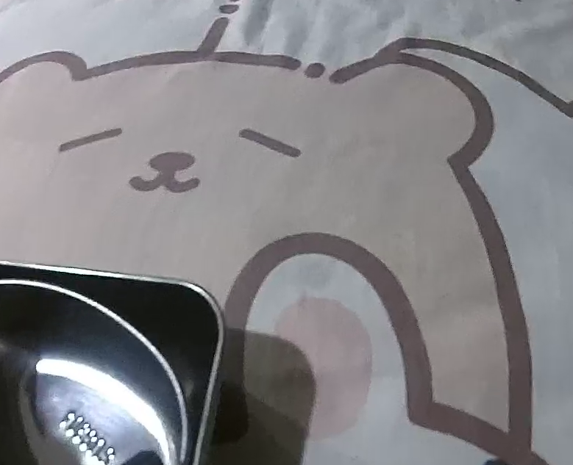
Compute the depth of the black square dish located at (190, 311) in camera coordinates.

18.2 centimetres

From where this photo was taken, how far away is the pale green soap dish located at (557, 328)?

not in the image

